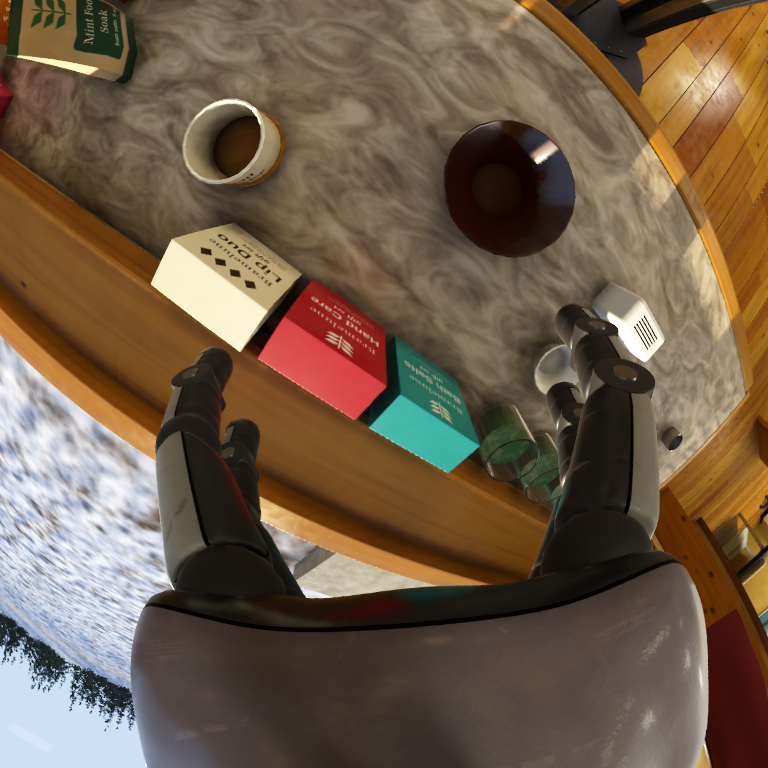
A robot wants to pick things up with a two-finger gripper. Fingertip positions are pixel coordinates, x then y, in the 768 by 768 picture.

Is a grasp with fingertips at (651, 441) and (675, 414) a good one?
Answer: No

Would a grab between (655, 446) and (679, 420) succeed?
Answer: Yes

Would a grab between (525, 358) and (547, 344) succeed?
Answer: No

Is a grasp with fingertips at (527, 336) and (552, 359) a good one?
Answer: Yes

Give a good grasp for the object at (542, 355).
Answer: [[528, 334], [550, 361]]

